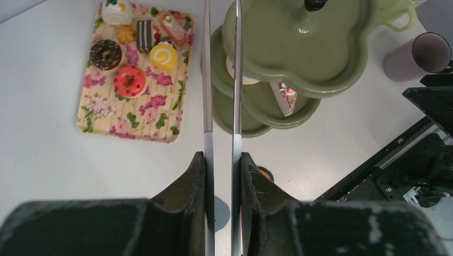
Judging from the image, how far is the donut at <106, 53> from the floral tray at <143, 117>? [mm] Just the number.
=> 156
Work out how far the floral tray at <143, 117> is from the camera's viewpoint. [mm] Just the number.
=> 497
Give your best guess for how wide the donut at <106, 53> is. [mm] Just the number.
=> 65
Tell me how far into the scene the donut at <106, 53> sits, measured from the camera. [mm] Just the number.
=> 480
